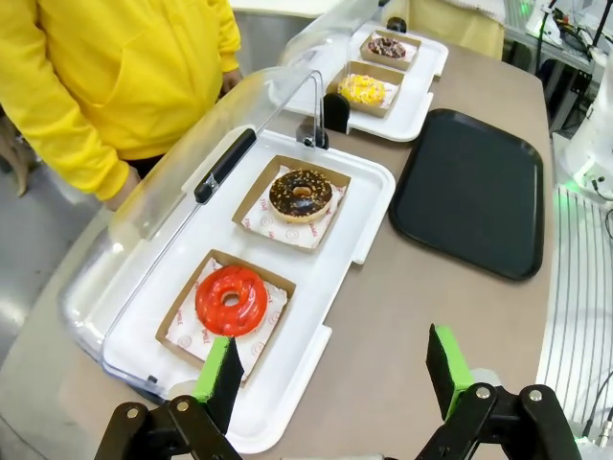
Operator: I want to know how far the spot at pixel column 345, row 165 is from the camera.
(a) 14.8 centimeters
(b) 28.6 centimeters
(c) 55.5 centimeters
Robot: c
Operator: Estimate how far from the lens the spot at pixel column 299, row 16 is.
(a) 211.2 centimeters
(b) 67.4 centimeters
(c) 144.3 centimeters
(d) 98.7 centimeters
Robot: d
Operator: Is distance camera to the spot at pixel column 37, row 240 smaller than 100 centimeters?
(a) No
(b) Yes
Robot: a
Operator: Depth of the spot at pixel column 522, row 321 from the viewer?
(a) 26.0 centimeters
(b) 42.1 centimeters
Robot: b
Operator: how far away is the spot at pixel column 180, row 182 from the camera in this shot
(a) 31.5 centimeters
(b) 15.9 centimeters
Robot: a
